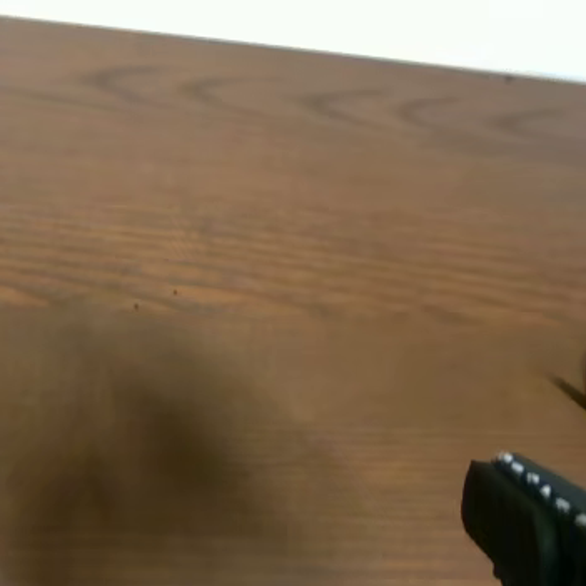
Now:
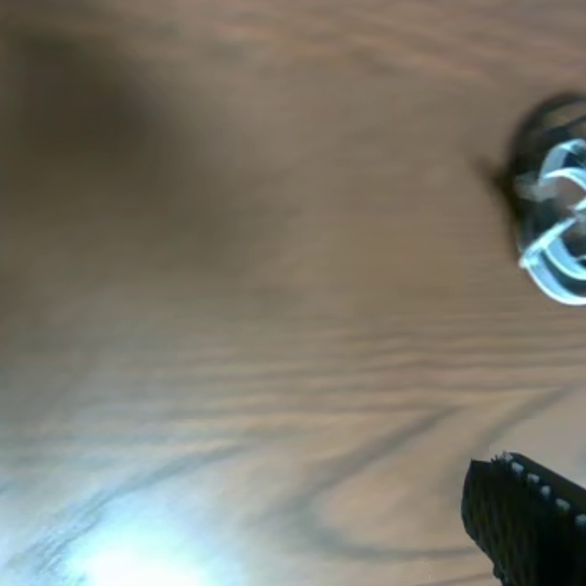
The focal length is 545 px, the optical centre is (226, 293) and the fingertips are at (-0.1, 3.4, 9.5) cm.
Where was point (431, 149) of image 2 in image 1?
[511, 372]
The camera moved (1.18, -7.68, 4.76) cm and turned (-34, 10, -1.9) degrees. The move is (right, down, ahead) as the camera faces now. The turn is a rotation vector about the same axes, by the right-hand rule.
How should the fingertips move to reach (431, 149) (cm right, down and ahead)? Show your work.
In image 1: (511, 372)
Lens distortion: small
Corrected for the turn = (511, 372) rotated by (34, -10, 1.9) degrees = (419, 45)
Shift in y = 45 - 149 = -104 px
Pixels from centre = 45 - 293 = -248 px
Depth = (focal length * move down - pixels from centre * move ahead) / shift = (545 * (-7.68) - (-248) * 4.76) / (-104) = (-4185.6 - (-1180.48)) / (-104) = -3005.12 / (-104) = 28.9 cm
Right of the camera = (x - centre x) * depth / focal length = (431 - 226) * 28.9 / 545 = 10.9 cm
Down from the camera = (y - centre y) * depth / focal length = (149 - 293) * 28.9 / 545 = -7.6 cm
From the fingertips = (right, down, depth) - fingertips = (10.9, -7.6, 28.9) - (-0.1, 3.4, 9.5) = (11.0, -11.0, 19.4) cm
Between the fingers? no
